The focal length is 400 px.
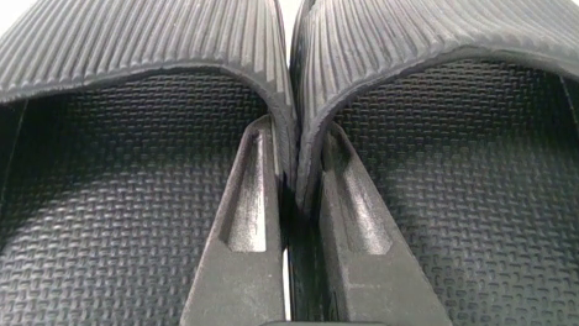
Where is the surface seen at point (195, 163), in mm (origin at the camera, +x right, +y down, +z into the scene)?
(-29, 0, 123)

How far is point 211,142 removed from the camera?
0.417ft

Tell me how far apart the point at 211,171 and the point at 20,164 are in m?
0.057

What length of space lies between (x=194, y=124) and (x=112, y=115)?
0.026m

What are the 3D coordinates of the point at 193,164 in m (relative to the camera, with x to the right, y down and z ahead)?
(-0.030, 0.001, 0.123)

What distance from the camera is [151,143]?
12.5 centimetres

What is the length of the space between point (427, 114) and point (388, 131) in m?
0.014

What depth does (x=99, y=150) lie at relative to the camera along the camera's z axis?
0.401ft

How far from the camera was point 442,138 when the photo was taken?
0.429ft

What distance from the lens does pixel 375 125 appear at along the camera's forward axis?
0.129 metres

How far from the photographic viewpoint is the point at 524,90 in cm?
13.2

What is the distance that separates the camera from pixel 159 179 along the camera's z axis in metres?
0.119

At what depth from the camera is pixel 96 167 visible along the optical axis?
4.68 inches
